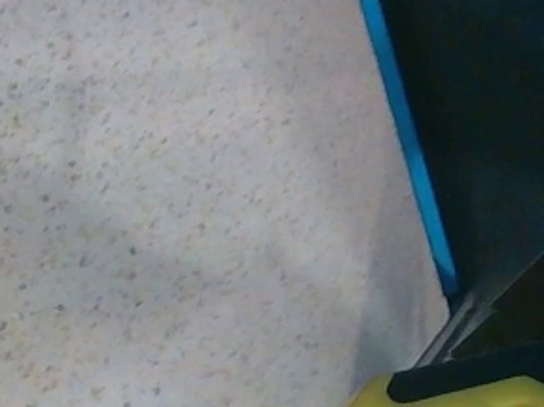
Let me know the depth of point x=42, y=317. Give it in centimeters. 26
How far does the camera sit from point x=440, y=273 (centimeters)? 65
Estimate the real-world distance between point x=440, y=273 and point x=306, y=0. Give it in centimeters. 28
